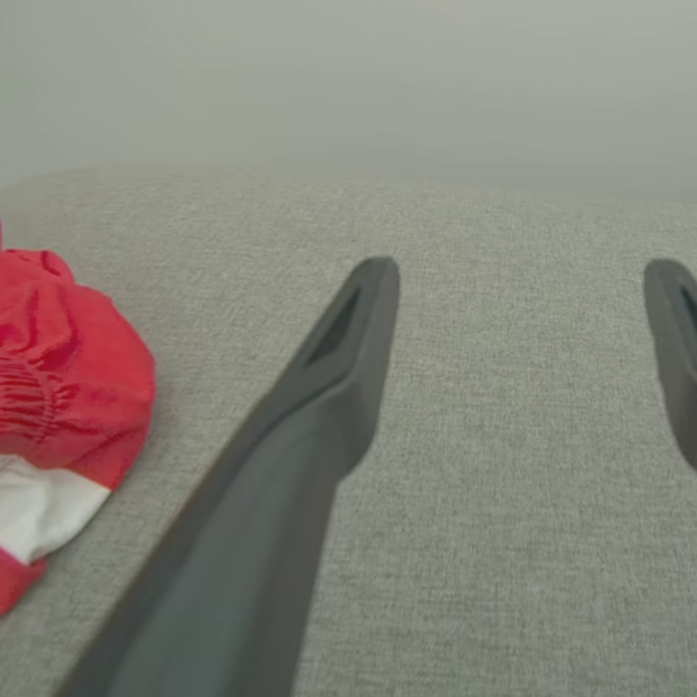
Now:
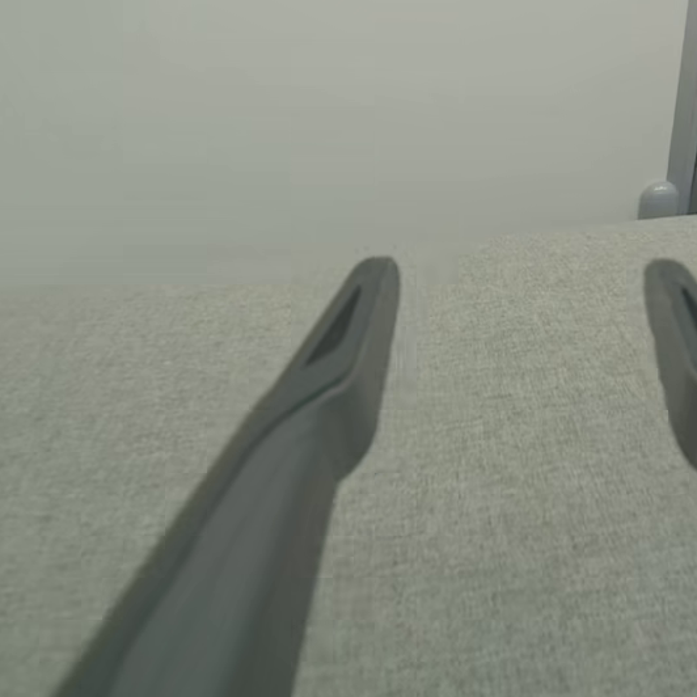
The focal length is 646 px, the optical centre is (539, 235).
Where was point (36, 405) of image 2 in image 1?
[348, 232]
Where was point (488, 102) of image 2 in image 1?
[619, 98]
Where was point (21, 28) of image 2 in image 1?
out of view
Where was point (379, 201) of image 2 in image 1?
[515, 162]
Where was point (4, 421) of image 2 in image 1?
[332, 236]
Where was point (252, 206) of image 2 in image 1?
[418, 148]
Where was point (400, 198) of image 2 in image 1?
[532, 163]
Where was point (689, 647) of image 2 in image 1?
out of view
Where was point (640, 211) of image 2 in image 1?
out of view
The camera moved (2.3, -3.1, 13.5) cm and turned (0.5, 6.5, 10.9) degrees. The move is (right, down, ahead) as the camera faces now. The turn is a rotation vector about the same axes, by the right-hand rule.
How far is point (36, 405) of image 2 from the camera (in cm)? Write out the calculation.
Match in image 1: (348, 232)
Lens distortion: too large to triangulate
Depth by eye ≈ 21.0 cm
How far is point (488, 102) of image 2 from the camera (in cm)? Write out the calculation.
Match in image 1: (619, 98)
Lens distortion: small
Without the rotation = (619, 98) rotated by (-0.5, -6.5, -10.9) degrees = (519, 99)
Disparity in x = 519 − 488 = 31 px
Pixels from centre = 519 − 539 = -20 px
Depth = (focal length × move right − pixels from centre × move ahead) / disparity = (646 × 2.3 − (-20) × 13.5) / 31 = (1485.8 − (-270)) / 31 = 1755.8 / 31 = 56.6 cm
